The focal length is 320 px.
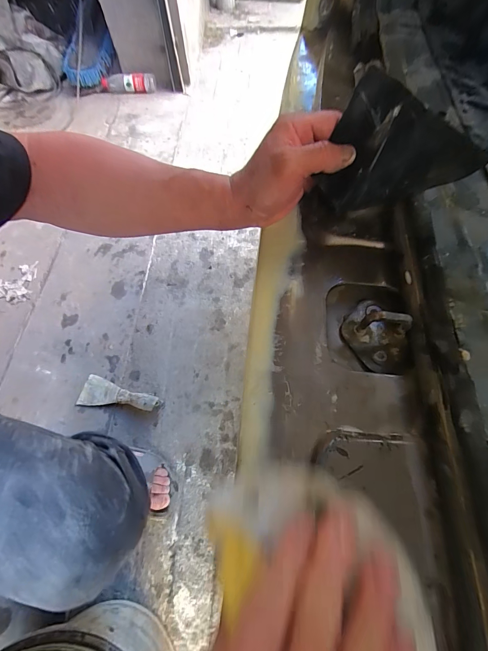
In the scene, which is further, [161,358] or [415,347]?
[161,358]

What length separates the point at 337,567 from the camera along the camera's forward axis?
0.17 meters

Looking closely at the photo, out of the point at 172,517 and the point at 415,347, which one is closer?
the point at 415,347

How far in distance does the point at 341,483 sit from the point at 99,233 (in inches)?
13.11

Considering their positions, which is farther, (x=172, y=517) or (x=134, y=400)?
(x=134, y=400)

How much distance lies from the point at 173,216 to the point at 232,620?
30.8 cm

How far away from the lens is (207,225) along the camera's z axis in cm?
32.5

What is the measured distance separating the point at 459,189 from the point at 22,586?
48.4cm

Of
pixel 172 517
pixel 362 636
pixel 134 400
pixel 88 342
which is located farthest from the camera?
pixel 88 342

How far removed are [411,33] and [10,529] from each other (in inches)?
29.01

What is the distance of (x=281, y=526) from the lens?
7.25 inches

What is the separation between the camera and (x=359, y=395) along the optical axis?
0.23 m

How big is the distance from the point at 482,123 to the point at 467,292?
8.91 inches

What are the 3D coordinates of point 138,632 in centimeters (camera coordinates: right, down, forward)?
(-15.3, 44.4, 46.0)

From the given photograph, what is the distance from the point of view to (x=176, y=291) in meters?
0.86

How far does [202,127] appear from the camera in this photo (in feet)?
4.32

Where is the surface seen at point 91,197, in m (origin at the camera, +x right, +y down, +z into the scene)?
(-0.150, -0.126, 0.312)

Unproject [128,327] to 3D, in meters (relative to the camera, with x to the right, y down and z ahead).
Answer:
(-0.293, 0.005, 0.806)

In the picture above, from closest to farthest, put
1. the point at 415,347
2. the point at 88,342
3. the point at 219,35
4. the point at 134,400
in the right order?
1. the point at 415,347
2. the point at 134,400
3. the point at 88,342
4. the point at 219,35

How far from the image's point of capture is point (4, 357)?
2.534 feet

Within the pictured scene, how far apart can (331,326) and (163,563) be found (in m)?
0.58

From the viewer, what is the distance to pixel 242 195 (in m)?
0.28

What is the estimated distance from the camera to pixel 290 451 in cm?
21.2
